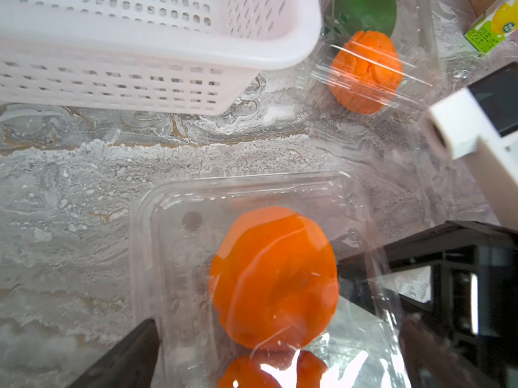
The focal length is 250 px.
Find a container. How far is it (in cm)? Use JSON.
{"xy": [182, 218], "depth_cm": 18.1}
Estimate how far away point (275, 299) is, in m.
0.128
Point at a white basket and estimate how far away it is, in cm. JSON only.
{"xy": [38, 39], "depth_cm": 8.6}
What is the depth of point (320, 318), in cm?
13.4
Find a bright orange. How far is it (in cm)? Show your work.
Location: (372, 81)
Opposite edges: (338, 53), (395, 90)
Size in pixels = √((395 − 338)² + (90 − 53)²) = 68 px
Physical size ≈ 6.2 cm
Distance = focal length × physical size / size in pixels = 250 × 6.2 / 68 = 22.8 cm
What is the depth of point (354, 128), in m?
0.260
